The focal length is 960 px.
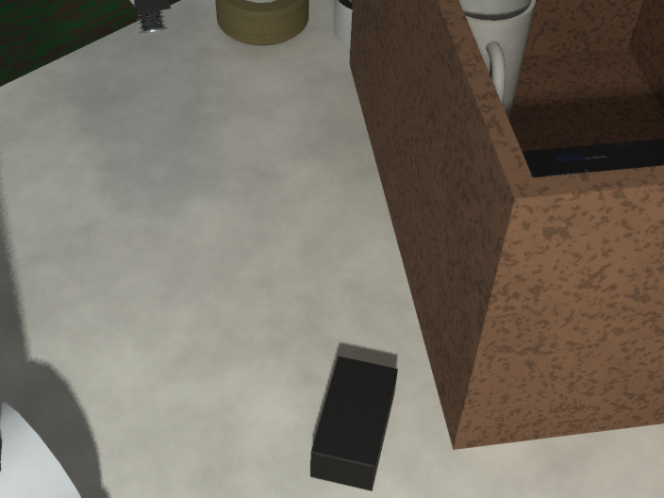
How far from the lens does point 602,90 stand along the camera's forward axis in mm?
816

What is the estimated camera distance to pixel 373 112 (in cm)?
74.1

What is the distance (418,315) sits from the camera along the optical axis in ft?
2.138

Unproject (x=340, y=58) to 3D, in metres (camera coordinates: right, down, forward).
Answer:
(0.007, -0.167, 0.840)

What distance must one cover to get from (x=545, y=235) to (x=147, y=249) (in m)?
0.335

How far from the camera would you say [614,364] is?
0.542 meters

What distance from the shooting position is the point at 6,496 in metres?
0.477

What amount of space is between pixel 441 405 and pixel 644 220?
0.208m

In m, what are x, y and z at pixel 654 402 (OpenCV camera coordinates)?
(0.194, 0.093, 0.582)

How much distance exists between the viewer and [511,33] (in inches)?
27.65

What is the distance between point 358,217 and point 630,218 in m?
0.294

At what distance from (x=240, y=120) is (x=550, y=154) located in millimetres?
263

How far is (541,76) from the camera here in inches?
32.49

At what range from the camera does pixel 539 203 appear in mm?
428

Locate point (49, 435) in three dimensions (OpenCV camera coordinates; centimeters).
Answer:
(-17.3, 11.4, 58.7)

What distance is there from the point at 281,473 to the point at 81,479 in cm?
11.9

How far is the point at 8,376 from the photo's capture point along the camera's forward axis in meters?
0.614
